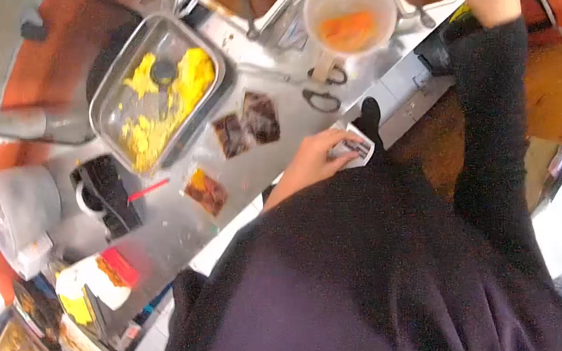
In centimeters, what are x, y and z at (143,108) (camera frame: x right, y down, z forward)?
(-30.3, -13.8, 55.1)

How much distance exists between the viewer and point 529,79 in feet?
1.722

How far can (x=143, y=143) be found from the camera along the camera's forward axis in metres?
0.554

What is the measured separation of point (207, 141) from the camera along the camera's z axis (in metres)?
0.549

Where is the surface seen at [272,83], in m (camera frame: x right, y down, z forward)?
(-0.018, -0.172, 0.514)

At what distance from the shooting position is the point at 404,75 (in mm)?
1241

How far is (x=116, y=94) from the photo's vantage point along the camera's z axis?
52.5 cm

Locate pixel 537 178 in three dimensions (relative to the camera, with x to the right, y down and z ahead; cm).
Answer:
(64.6, 2.7, 49.8)

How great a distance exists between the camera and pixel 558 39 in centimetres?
46.1

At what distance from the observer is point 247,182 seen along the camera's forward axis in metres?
0.565

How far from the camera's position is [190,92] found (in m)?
0.476

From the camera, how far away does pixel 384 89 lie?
1.258 m
